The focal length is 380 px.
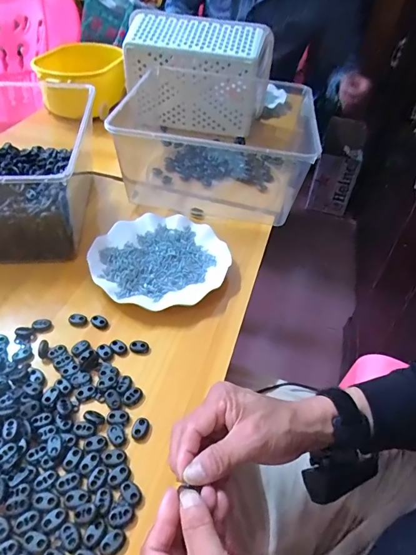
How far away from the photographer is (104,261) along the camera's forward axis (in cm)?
51.6

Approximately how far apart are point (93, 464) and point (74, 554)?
0.221 feet

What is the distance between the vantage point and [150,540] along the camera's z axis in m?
0.27

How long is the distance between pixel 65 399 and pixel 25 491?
86mm

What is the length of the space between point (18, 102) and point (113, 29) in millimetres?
500

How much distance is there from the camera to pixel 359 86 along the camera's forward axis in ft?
3.39

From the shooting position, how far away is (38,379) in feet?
1.33

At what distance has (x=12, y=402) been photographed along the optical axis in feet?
1.25

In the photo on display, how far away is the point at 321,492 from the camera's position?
35.0 centimetres

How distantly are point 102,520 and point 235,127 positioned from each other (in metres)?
0.77

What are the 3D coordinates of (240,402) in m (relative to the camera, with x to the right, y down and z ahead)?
(0.028, 0.108, 0.333)

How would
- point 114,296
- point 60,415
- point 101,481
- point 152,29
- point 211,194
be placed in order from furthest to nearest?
point 152,29 → point 211,194 → point 114,296 → point 60,415 → point 101,481

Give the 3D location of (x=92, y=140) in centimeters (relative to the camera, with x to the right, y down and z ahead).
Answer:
(-22.0, -26.2, 73.5)

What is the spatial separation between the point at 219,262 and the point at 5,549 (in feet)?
1.21

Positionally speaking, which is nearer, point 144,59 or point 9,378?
point 9,378

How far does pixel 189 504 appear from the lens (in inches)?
11.37

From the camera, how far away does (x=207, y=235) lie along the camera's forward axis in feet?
1.87

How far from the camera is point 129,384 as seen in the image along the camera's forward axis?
0.41 metres

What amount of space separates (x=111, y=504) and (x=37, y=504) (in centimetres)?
6.2

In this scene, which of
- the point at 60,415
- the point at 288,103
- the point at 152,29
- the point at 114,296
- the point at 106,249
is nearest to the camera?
the point at 60,415

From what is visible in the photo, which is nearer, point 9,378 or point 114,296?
point 9,378

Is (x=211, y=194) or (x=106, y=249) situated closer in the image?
(x=106, y=249)

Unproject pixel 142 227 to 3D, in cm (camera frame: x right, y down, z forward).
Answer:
(-9.8, -7.5, 57.8)
